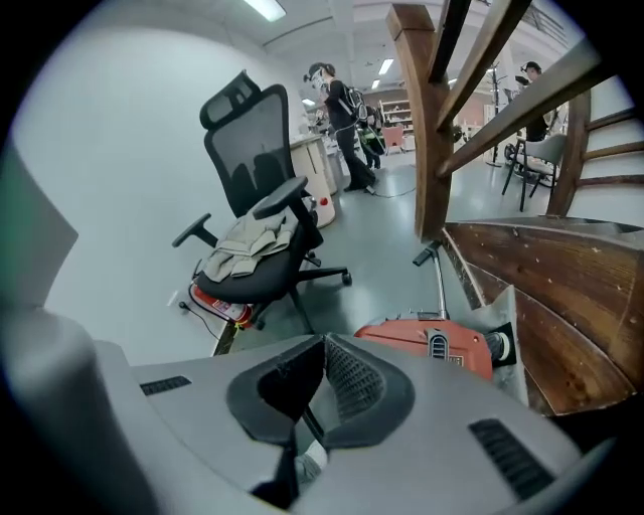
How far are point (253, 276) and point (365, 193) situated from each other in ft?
5.497

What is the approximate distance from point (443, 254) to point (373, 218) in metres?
0.664

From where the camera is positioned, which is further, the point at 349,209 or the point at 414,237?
the point at 349,209

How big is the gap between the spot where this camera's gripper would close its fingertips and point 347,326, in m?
0.702

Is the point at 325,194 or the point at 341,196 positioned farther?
the point at 341,196

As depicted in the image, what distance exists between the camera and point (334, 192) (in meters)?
1.954

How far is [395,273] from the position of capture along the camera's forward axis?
864 millimetres

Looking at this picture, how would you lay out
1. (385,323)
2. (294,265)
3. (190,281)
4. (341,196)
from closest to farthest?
(385,323), (294,265), (190,281), (341,196)

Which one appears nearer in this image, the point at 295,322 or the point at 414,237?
the point at 295,322

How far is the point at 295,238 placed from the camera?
525mm

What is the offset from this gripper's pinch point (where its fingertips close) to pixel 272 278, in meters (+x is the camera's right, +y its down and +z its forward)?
(-0.151, 0.003, 0.328)

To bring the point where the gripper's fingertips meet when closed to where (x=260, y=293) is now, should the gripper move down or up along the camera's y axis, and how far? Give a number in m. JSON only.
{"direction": "down", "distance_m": 0.051}

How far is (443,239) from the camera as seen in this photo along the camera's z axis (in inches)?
33.81

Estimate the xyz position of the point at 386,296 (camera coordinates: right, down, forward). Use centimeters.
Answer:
(33.3, 20.1, 78.2)

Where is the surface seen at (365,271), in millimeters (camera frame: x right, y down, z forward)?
(254, 74, 941)

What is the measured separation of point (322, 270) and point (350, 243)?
395 mm

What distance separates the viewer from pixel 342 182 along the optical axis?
221.1cm

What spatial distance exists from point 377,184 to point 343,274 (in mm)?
1555

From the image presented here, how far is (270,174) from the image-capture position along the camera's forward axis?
62.2 cm

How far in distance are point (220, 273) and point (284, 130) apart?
2.119 ft

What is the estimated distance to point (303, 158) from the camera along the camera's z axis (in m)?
1.041

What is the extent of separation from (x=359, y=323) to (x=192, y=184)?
1251 mm

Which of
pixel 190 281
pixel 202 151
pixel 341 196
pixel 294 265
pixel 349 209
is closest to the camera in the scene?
pixel 294 265

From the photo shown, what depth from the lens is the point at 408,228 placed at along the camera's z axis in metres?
1.096

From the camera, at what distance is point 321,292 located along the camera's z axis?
0.928 m

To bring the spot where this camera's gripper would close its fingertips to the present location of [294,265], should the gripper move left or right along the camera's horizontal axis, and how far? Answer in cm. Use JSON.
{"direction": "left", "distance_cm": 9.4}

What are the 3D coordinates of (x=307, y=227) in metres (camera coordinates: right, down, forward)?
(-0.065, -0.113, 0.533)
